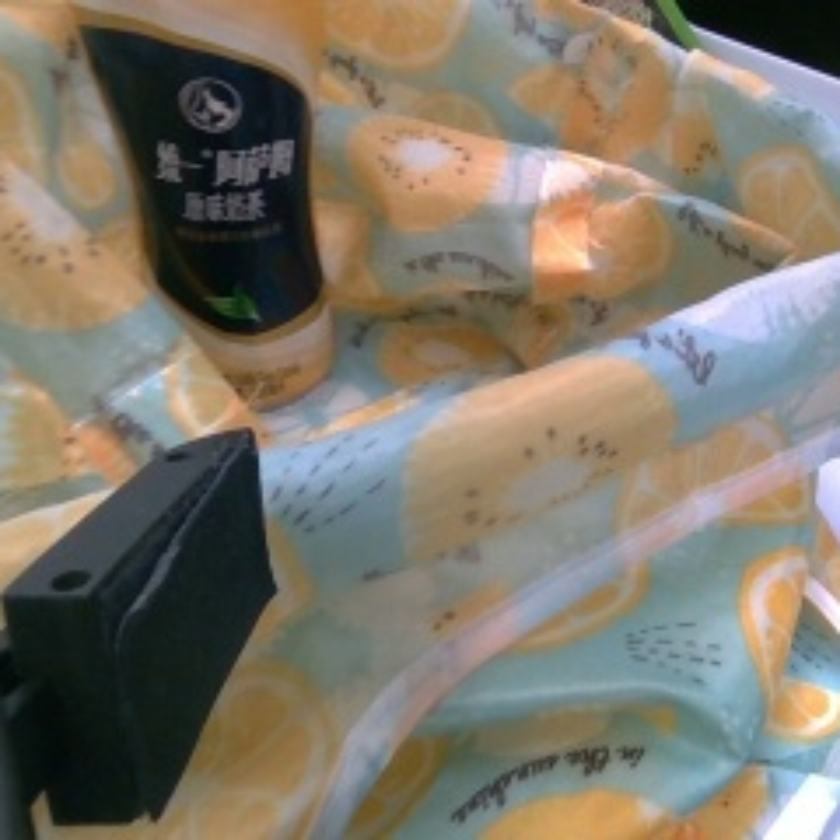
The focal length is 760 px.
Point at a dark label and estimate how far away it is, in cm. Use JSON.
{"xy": [211, 113], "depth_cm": 17.9}
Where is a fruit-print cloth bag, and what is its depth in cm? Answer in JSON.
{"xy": [554, 656], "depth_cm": 12.4}
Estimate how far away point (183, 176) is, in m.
0.187
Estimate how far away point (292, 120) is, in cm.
19.1
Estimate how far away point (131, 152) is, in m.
0.183
